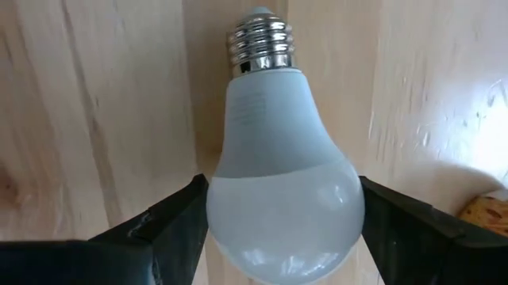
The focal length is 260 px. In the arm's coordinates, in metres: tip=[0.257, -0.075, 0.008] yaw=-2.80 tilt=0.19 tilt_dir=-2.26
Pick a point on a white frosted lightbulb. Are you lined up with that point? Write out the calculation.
White frosted lightbulb: at (278, 159)
Where the gripper would land: (283, 187)
Offset right in the picture ≈ -0.009 m
Offset up in the picture ≈ 0.021 m
Picture right, in the arm's axes = (cos(yaw), sin(yaw)) = (cos(-2.80), sin(-2.80)) = (-0.942, -0.335)
Picture up, in the arm's axes = (-sin(yaw), cos(yaw)) = (0.335, -0.942)
Move = offset right × picture right + offset up × picture up = -0.009 × (-0.942, -0.335) + 0.021 × (0.335, -0.942) = (0.016, -0.017) m
New position = tip + move = (0.257, -0.075) + (0.016, -0.017) = (0.273, -0.092) m
Distance to move = √(0.016² + (-0.017)²) = 0.023 m
Lined up (within 0.02 m)? 0.023 ≥ 0.02, so no
